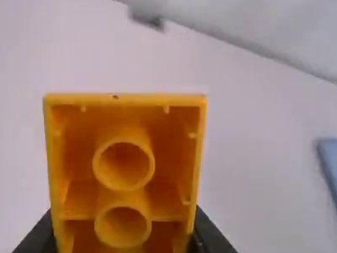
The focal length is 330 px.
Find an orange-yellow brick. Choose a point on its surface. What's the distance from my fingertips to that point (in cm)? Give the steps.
Where the fingertips would meet: at (123, 221), depth ≈ 9.5 cm
Orange-yellow brick: at (127, 204), depth ≈ 7.3 cm
Ahead = object depth − fingertip depth = 7.3 − 9.5 = -2.2 cm
Right of the fingertips ≈ 0.1 cm
Down from the fingertips ≈ -1.2 cm
Total distance = √(ahead² + right² + down²) = √((-2.2)² + 0.1² + (-1.2)²) = 2.5 cm
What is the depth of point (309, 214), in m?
0.50
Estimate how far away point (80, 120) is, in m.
0.07
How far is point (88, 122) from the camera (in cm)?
7.4
